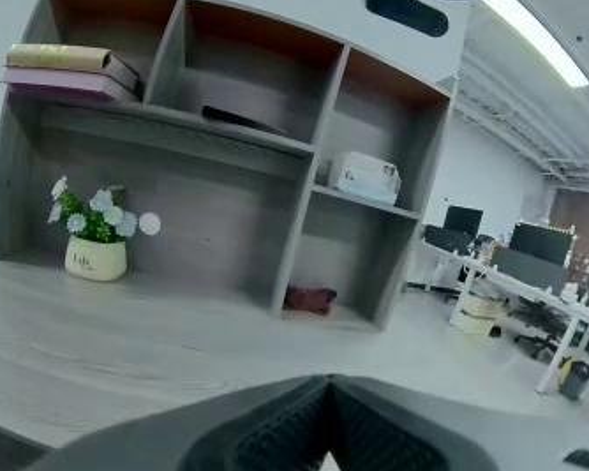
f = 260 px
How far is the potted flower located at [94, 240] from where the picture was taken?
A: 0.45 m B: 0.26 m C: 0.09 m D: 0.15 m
A: 0.45 m
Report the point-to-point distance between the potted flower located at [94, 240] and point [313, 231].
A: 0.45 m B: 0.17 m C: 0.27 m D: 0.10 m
A: 0.45 m
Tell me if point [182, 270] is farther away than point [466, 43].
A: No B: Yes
A: No
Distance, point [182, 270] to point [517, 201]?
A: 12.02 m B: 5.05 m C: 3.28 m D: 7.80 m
B: 5.05 m
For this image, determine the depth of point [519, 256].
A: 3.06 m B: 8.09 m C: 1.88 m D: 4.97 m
C: 1.88 m
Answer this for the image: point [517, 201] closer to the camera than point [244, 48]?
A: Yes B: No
B: No
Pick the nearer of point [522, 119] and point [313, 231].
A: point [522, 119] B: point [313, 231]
B: point [313, 231]
